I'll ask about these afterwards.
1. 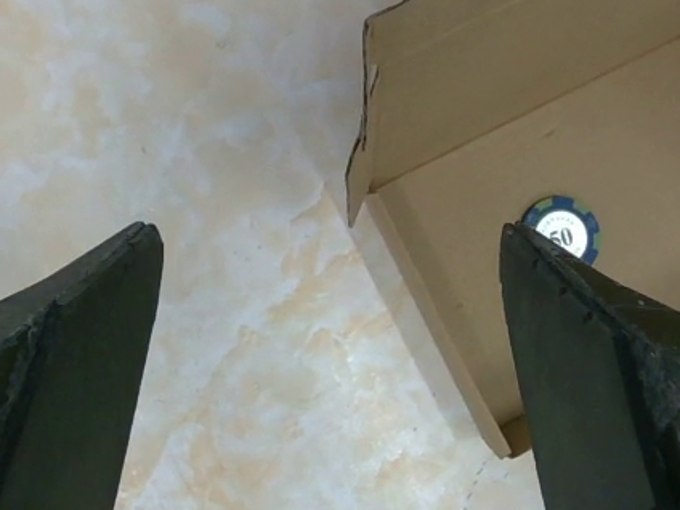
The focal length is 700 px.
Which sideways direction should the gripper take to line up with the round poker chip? right
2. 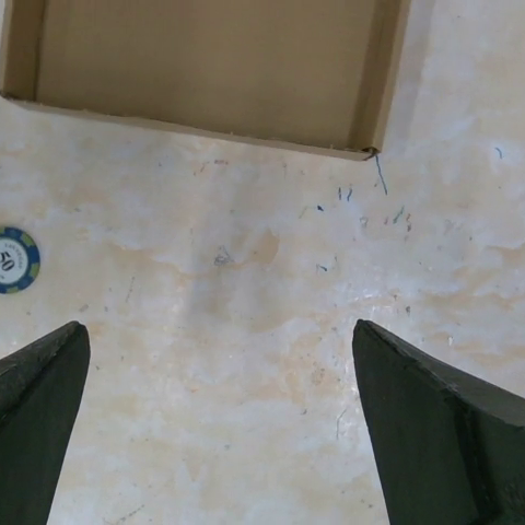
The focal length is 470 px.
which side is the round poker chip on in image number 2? left
